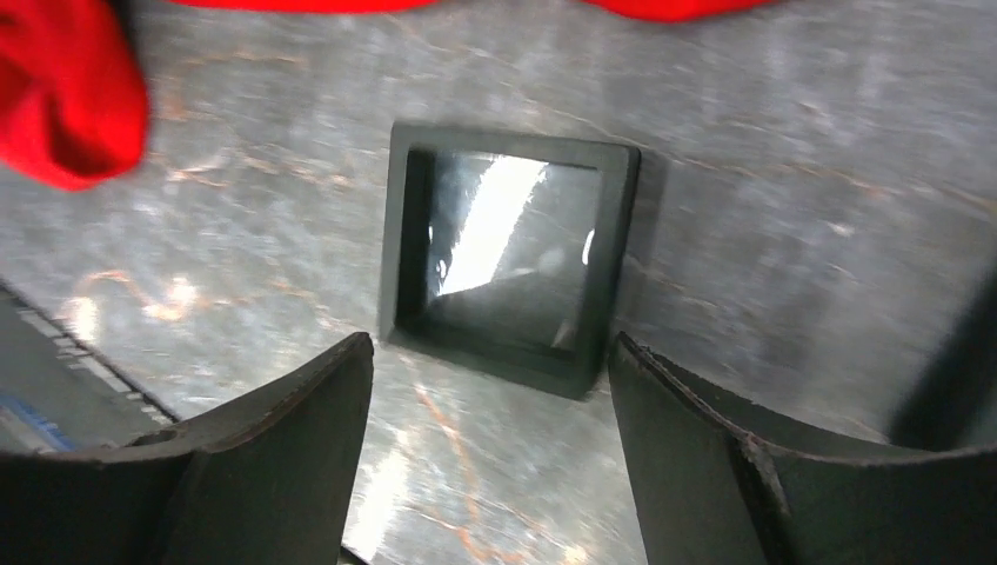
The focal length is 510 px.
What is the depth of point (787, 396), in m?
0.139
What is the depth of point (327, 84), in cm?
17.5
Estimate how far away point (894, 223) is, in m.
0.122
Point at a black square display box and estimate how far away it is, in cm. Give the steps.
Location: (510, 203)
Opposite edges: (490, 372), (517, 133)
Size in the image = √((517 - 490)² + (372 - 133)²) = 241 px
True size ≈ 7.3 cm
Depth = focal length × true size / size in the image = 510 × 7.3 / 241 = 15.4 cm
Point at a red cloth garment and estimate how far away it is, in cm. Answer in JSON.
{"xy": [74, 102], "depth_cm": 19.6}
